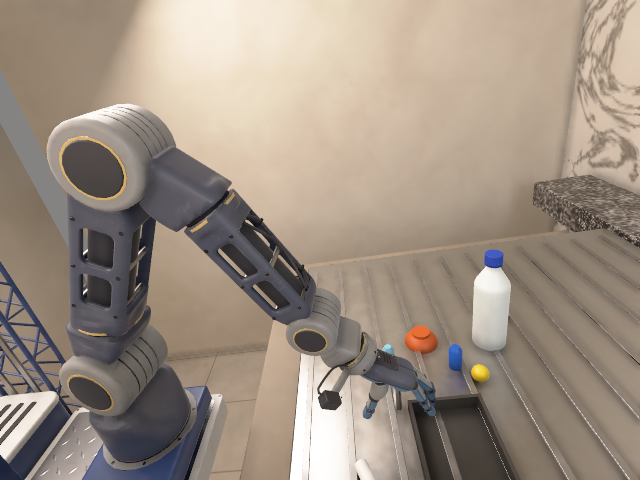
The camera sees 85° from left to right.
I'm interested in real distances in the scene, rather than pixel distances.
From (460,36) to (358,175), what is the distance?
2.228 feet

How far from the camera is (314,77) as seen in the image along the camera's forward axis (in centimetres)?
146.1

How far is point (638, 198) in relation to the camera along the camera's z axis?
1184mm

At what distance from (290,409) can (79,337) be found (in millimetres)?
471

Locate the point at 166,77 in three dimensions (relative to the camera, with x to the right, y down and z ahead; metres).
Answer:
(-0.646, -0.684, 1.471)

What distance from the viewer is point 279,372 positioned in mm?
887

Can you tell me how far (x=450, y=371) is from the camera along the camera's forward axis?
2.317 feet

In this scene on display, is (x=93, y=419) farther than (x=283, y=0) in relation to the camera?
No

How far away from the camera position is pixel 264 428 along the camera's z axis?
2.470 ft

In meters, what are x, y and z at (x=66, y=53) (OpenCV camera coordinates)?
(-1.043, -0.767, 1.438)

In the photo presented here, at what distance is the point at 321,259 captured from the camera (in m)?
1.849

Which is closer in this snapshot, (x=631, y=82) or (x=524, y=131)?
(x=631, y=82)

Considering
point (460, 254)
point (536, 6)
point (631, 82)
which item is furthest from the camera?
point (536, 6)

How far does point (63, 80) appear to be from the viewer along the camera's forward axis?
1484mm

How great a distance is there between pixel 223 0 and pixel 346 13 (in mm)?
477

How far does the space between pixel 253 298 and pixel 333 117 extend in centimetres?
125.0

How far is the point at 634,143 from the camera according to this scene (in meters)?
1.200

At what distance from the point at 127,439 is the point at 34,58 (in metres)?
1.650

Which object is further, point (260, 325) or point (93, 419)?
point (260, 325)

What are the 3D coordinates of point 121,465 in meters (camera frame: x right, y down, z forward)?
(-0.325, 0.369, 0.572)

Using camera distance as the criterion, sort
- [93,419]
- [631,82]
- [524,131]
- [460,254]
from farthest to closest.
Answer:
[524,131]
[631,82]
[460,254]
[93,419]

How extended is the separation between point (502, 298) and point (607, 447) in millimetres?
261

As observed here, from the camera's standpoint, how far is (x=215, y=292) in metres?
1.957
